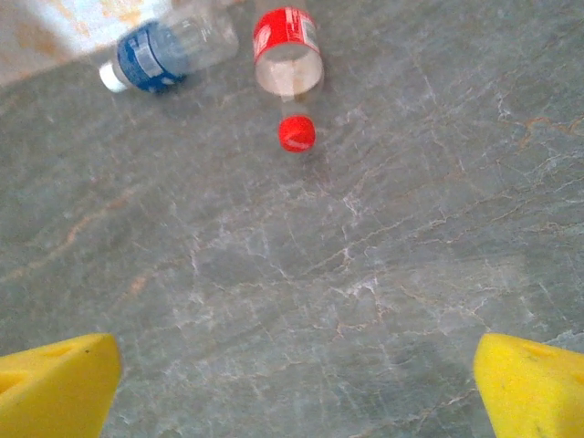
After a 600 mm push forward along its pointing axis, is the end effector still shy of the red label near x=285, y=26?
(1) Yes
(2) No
2
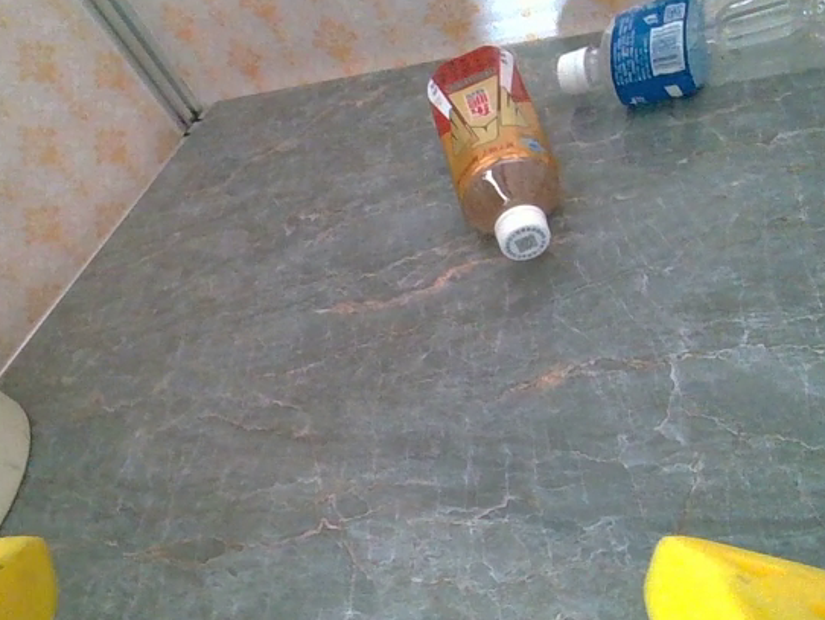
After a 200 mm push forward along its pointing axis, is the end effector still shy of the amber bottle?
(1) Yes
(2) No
1
